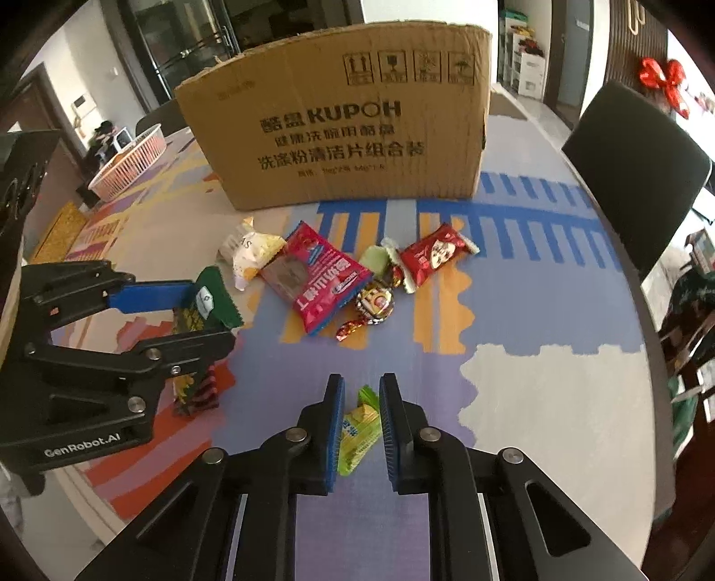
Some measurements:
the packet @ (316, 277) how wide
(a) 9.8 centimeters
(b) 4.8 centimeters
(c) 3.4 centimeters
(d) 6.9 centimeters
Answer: (b)
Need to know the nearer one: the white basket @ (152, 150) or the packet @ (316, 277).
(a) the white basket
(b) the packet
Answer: (b)
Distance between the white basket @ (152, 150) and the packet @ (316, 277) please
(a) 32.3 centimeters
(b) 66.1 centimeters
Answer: (b)
